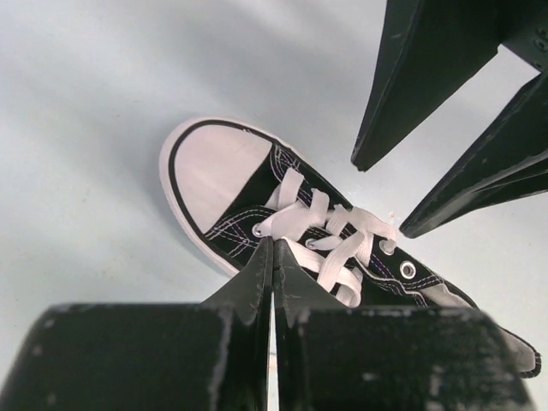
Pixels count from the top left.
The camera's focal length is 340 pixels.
- Which is at less depth: the surface at <411, 26> or the surface at <124, 26>?
- Between the surface at <124, 26> and the surface at <411, 26>, the nearer to the camera turns out to be the surface at <411, 26>.
- Which is at less depth: the surface at <190, 92> or the surface at <283, 309>?
- Between the surface at <283, 309> and the surface at <190, 92>, the nearer to the camera turns out to be the surface at <283, 309>.
- What's the camera's distance to the surface at <386, 163>, in centimeters?
- The camera is separated from the surface at <386, 163> by 26.0cm.
- How long would a straight line from the surface at <165, 296> to the surface at <386, 163> be, in centimeters?
- The vector from the surface at <165, 296> to the surface at <386, 163> has a length of 19.1cm.
- What is the depth value of the surface at <165, 296>, in centimeters?
- In this image, the depth of the surface at <165, 296> is roughly 23.0cm.
- What's the length of the vector from the surface at <181, 268> to the surface at <190, 92>, in centimeters?
- A straight line from the surface at <181, 268> to the surface at <190, 92> would be 12.5cm long.
- Tell me how far into the scene the surface at <181, 268> sits, measured from the camera. Measure in centimeters.
- The range from the camera to the surface at <181, 268> is 23.3cm.
